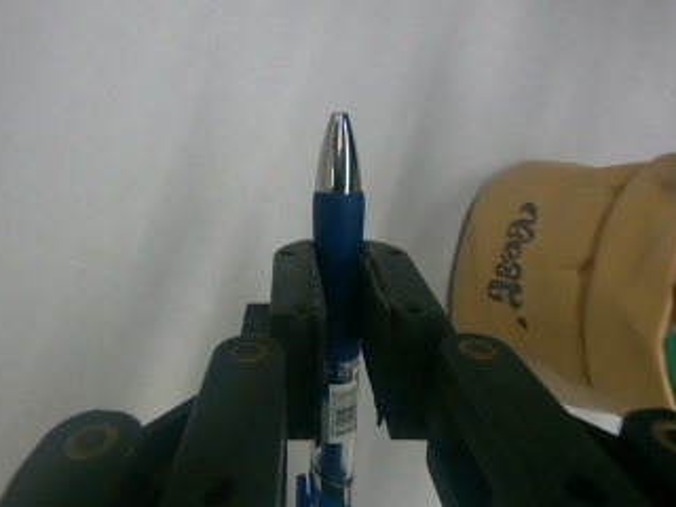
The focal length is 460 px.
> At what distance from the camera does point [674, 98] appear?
0.227 m
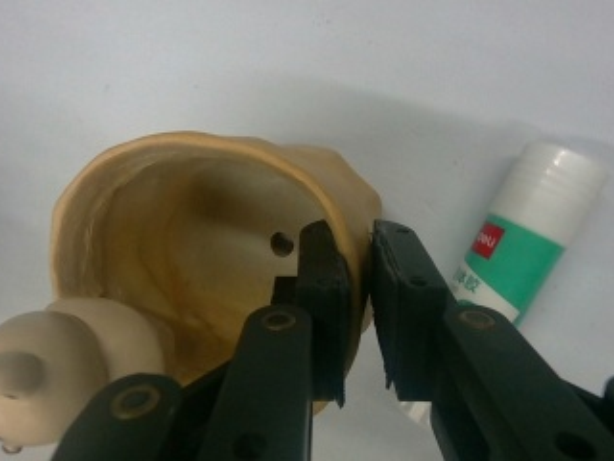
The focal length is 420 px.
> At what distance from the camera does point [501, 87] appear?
0.142 m
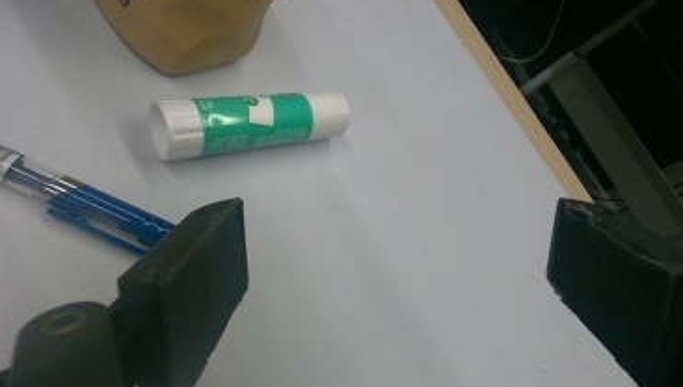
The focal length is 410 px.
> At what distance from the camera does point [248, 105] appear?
0.184 m
